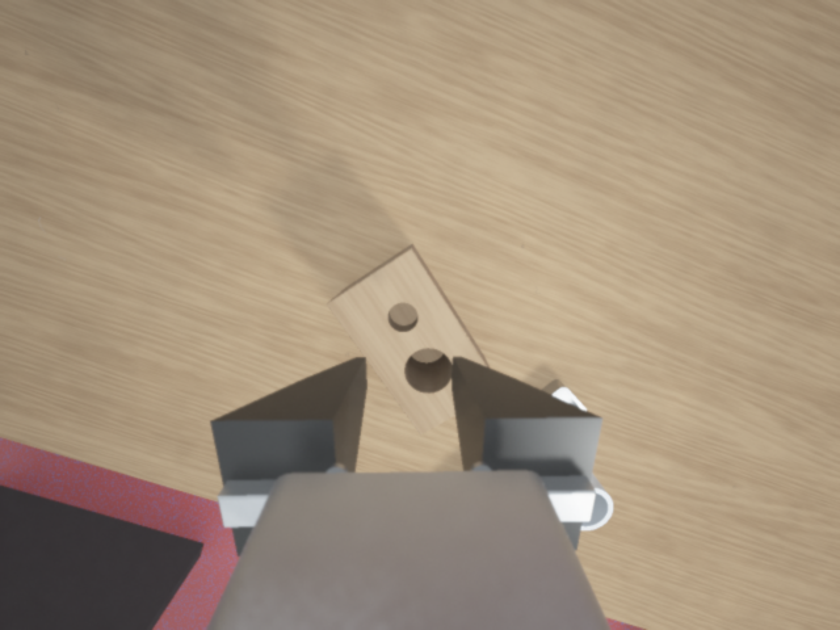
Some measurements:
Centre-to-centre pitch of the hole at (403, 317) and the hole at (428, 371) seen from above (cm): 3
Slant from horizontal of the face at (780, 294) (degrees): 0
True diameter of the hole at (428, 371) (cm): 3
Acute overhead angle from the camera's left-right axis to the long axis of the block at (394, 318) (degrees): 57
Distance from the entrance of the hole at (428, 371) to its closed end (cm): 5
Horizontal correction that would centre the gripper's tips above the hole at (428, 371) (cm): 2
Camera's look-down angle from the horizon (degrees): 76
